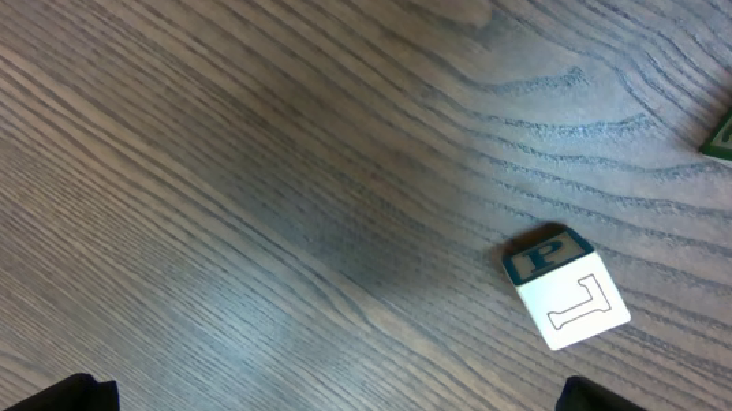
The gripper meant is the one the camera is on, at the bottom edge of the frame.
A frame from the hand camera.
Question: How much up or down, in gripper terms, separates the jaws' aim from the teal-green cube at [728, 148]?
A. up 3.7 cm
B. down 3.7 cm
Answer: A

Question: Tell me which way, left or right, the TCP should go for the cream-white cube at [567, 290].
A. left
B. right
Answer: B

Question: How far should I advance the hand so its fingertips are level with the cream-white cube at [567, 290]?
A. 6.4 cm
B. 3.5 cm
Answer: A

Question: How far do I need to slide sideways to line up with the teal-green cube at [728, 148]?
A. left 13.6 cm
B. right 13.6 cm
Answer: B

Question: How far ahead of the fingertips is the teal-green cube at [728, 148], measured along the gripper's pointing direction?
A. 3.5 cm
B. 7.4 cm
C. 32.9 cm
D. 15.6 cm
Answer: B

